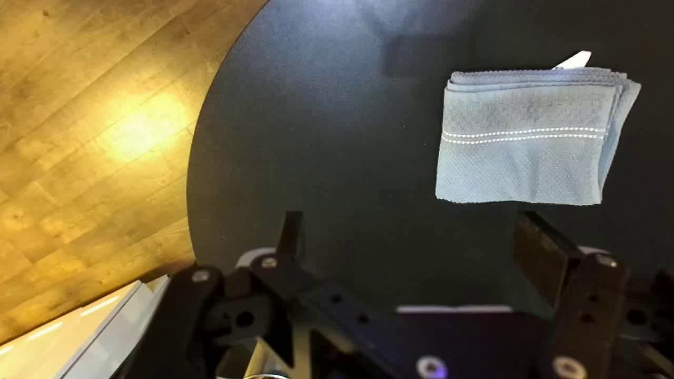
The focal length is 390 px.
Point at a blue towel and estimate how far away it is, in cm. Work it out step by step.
Location: (518, 153)
Endpoints: (442, 125), (620, 129)
Size in pixels = sqrt((620 - 442)^2 + (129 - 125)^2) = 178 px
True size ≈ 21.2 cm
Distance from the camera = focal length * true size / size in pixels = 390 * 21.2 / 178 = 46.4 cm
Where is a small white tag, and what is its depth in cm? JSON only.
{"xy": [575, 59], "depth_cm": 46.9}
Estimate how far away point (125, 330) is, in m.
1.607
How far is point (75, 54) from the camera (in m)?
1.380
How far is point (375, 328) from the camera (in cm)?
8.2
